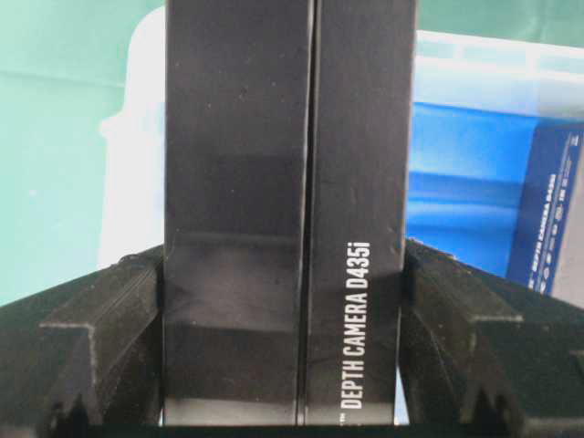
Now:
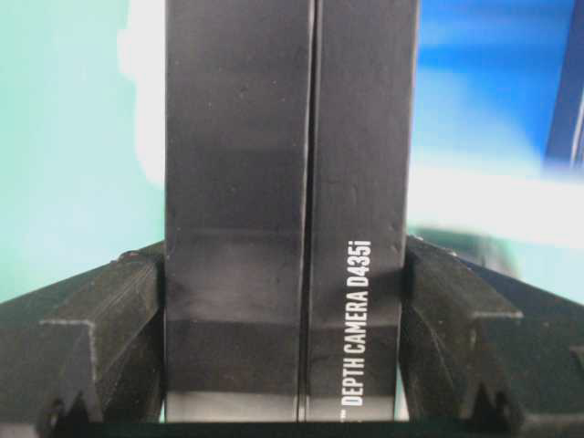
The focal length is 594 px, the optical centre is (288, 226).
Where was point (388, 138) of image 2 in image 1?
moved
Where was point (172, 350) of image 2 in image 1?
moved
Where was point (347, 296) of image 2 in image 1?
moved
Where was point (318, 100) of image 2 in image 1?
moved
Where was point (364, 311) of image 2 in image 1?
moved
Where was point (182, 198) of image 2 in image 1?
moved
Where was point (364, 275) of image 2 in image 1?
moved
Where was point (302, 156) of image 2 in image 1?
moved
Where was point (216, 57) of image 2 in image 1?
moved
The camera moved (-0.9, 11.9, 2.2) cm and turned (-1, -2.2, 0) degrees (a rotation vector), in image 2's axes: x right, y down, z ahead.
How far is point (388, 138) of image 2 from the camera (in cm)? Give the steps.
Match in image 1: it moved, so can't triangulate
Estimated depth ≈ 11.7 cm
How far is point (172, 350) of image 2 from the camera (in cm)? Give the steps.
Match in image 1: it moved, so can't triangulate
Estimated depth ≈ 12.3 cm
